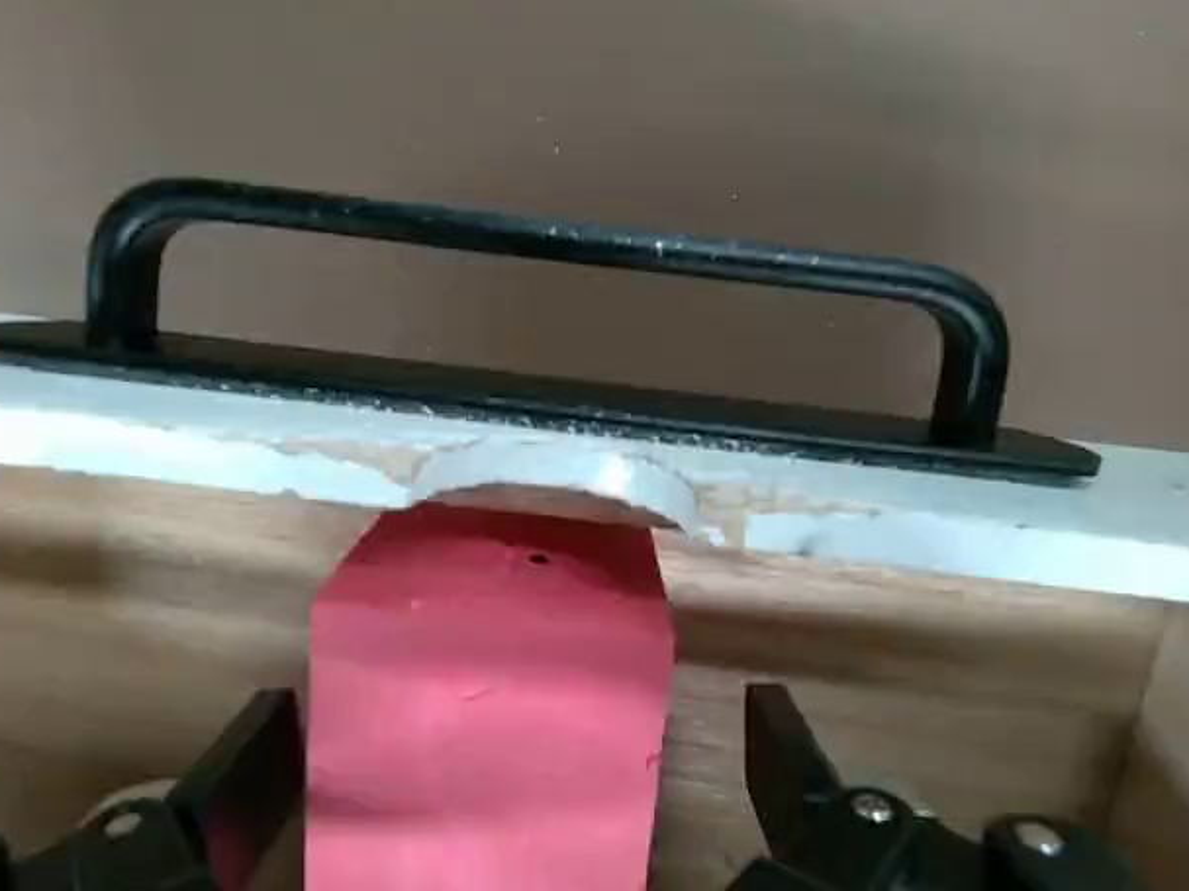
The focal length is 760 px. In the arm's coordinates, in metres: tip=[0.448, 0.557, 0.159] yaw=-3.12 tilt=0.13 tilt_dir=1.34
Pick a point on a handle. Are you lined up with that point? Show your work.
Handle: at (140, 224)
Where the gripper would land: (529, 689)
Error right in the image ≈ -0.066 m
Error up in the image ≈ 0.093 m
Image right, in the arm's axes = (cos(yaw), sin(yaw)) = (cos(-3.12), sin(-3.12)) = (-1.000, -0.022)
Image up, in the arm's axes = (-sin(yaw), cos(yaw)) = (0.022, -1.000)
Move = error right · image right + error up · image up = -0.066 · (-1.000, -0.022) + 0.093 · (0.022, -1.000) = (0.068, -0.092) m
Goal = tip + move = (0.448, 0.557) + (0.068, -0.092) = (0.516, 0.465) m
Length of the move = √(0.068² + (-0.092)²) = 0.114 m
Lined up (within 0.02 m)? 0.114 ≥ 0.02, so no
